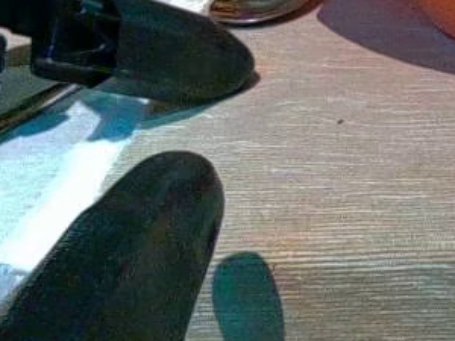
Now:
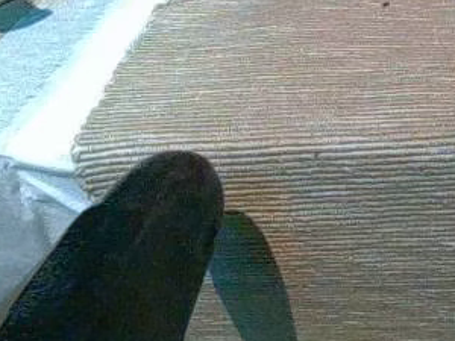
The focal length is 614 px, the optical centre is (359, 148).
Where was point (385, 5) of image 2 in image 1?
[340, 122]
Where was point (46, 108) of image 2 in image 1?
[42, 218]
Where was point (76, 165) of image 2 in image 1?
hidden
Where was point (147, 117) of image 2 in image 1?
hidden
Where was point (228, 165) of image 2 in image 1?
hidden
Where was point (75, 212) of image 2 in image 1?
hidden
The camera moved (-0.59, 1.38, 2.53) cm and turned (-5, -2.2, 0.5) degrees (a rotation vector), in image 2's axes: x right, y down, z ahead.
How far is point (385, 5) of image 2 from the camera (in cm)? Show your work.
Match in image 1: (340, 122)
Lens distortion: small
Without the rotation = (340, 122) rotated by (5, 2.2, -0.5) degrees = (363, 68)
Disparity in y = 68 - 5 = 63 px
Pixels from centre = 68 - 148 = -80 px
Depth = (focal length * move down - pixels from centre * move ahead) / disparity = (614 * 1.38 - (-80) * 2.53) / 63 = (847.32 - (-202.4)) / 63 = 1049.72 / 63 = 16.7 cm
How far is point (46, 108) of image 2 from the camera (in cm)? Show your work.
Match in image 1: (42, 218)
Lens distortion: small
Without the rotation = (42, 218) rotated by (5, 2.2, -0.5) degrees = (74, 166)
Disparity in y = 166 - 108 = 58 px
Pixels from centre = 166 - 148 = 18 px
Depth = (focal length * move down - pixels from centre * move ahead) / disparity = (614 * 1.38 - 18 * 2.53) / 58 = (847.32 - 45.54) / 58 = 801.78 / 58 = 13.8 cm
